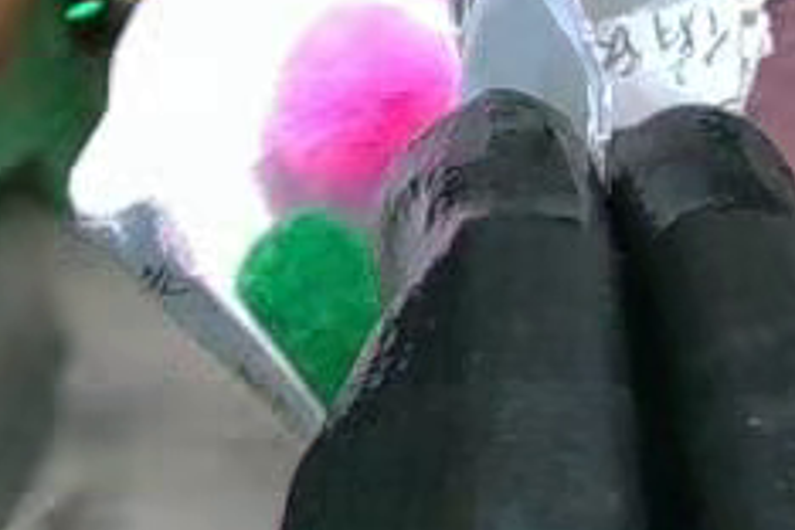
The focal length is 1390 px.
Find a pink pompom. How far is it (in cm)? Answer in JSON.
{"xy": [372, 76], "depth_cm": 13.2}
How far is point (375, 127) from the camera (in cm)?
13.0
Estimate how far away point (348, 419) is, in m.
0.066
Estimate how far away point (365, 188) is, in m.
0.128
